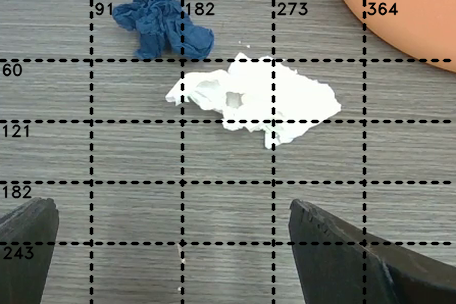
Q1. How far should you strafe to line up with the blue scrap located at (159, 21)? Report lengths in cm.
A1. Maybe 0.9 cm left.

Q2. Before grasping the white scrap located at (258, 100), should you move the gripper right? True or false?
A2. true

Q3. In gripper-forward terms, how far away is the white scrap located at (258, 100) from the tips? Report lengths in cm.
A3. 8.5 cm ahead.

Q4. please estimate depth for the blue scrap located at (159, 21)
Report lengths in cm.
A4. Depth: 23.8 cm.

